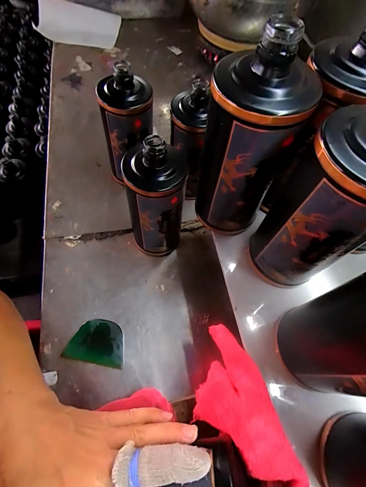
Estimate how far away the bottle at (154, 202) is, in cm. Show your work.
Endpoints: (147, 135), (170, 252)
Real span ≈ 16.9 cm
Apparent span = √((170 − 147)² + (252 − 135)²) = 119 px
Focal length ≈ 250 px
Distance from the camera = focal length × real span / apparent span = 250 × 16.9 / 119 = 35.5 cm
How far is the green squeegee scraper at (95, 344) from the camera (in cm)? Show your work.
Endpoints: (60, 354), (123, 354)
Real span ≈ 8.7 cm
Apparent span = 123 − 60 = 63 px
Distance from the camera = focal length × real span / apparent span = 250 × 8.7 / 63 = 34.5 cm
